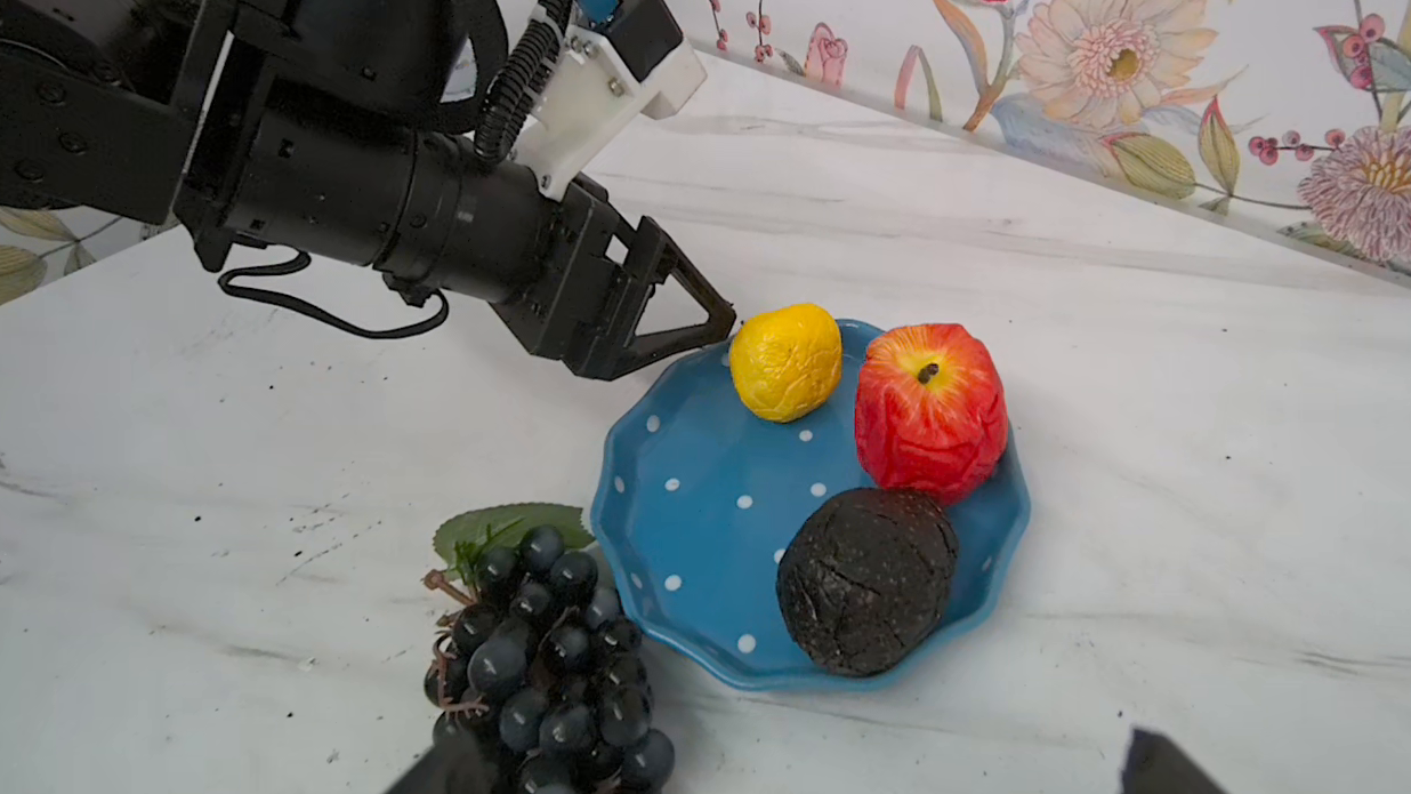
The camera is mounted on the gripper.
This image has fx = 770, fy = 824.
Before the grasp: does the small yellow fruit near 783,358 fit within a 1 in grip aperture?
No

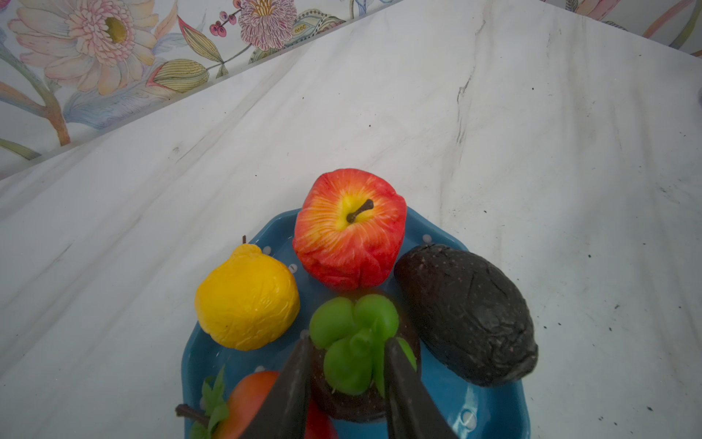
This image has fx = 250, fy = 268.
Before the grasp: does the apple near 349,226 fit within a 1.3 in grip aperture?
No

